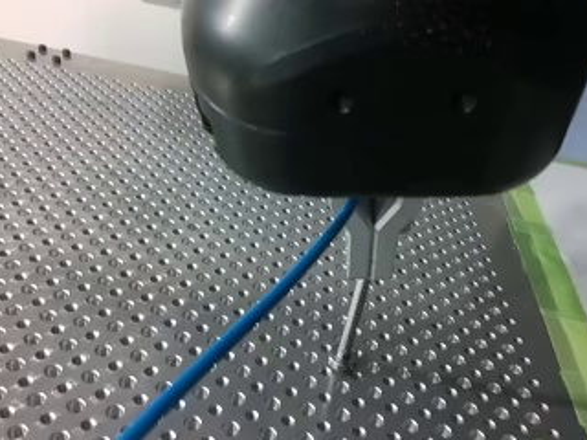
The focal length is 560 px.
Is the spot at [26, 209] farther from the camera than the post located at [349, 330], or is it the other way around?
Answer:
the spot at [26, 209]
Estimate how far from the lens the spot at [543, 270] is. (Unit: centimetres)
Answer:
47.9 cm
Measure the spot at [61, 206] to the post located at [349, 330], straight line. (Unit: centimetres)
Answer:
25.6 cm
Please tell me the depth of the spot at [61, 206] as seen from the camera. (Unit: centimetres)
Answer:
44.8 cm
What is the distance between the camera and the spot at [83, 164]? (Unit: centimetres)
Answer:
50.3 cm
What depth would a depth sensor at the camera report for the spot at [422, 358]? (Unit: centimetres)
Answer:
36.1 cm
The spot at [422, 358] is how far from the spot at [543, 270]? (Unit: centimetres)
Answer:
18.6 cm
